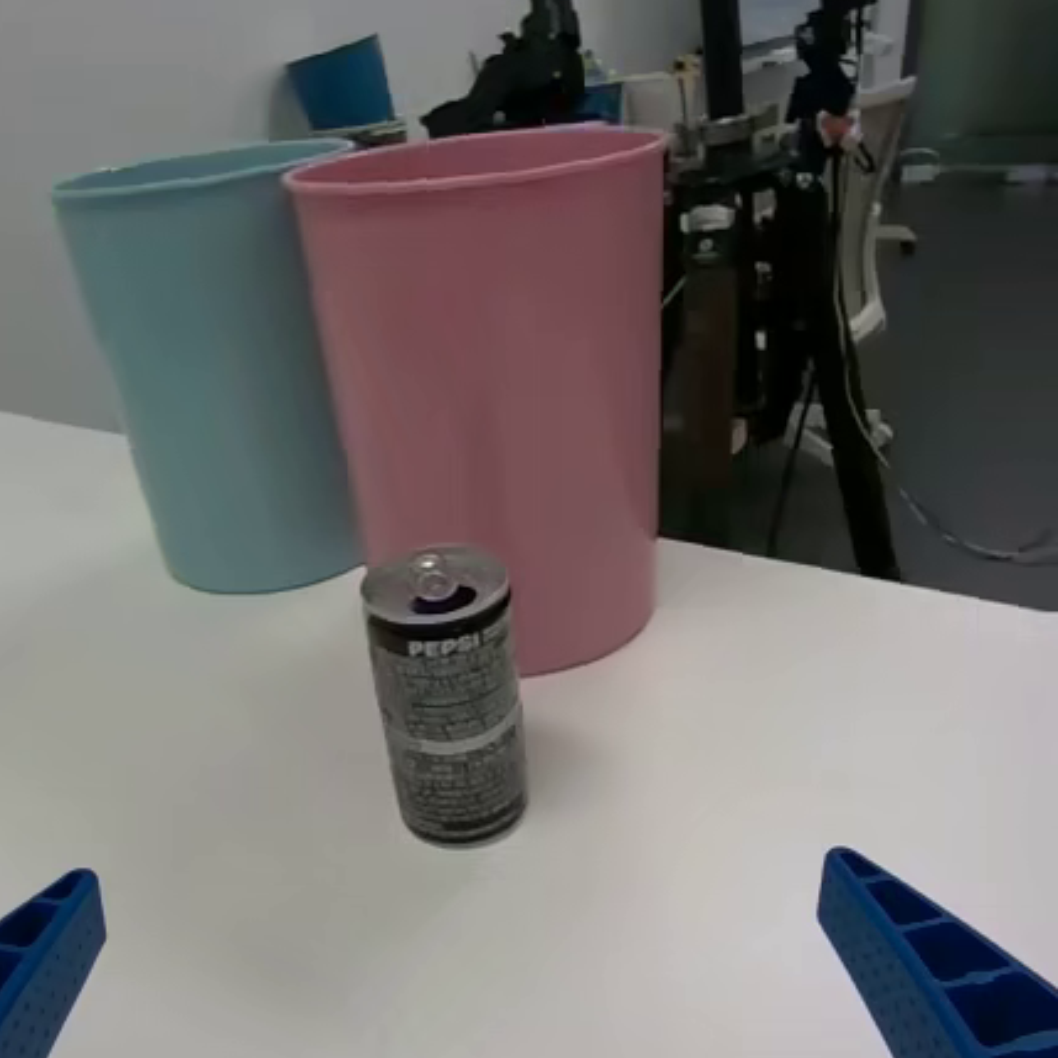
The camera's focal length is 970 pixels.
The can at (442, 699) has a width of 5.0 cm.
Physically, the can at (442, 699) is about 11.2 cm in length.
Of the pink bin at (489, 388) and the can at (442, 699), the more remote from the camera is the pink bin.
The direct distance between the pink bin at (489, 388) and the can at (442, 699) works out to 13.2 cm.
